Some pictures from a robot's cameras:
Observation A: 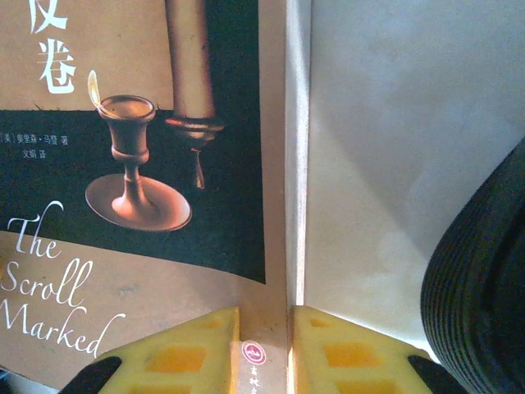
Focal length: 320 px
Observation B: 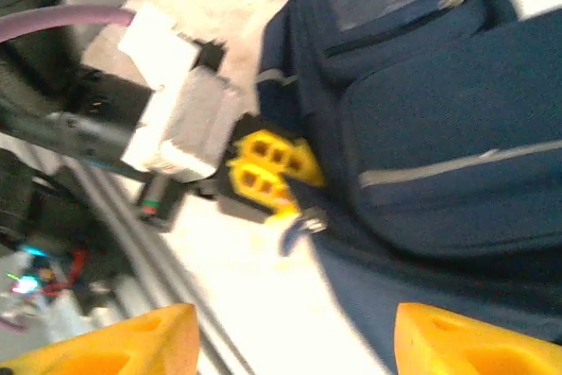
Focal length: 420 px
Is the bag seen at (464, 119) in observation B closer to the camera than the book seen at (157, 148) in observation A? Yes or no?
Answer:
no
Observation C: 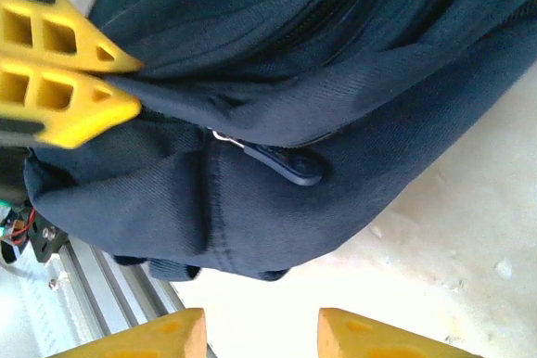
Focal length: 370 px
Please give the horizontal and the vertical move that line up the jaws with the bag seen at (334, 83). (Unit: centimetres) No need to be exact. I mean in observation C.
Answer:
right: 2, up: 5
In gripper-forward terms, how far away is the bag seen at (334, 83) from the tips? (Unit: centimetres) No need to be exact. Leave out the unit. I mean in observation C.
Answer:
4
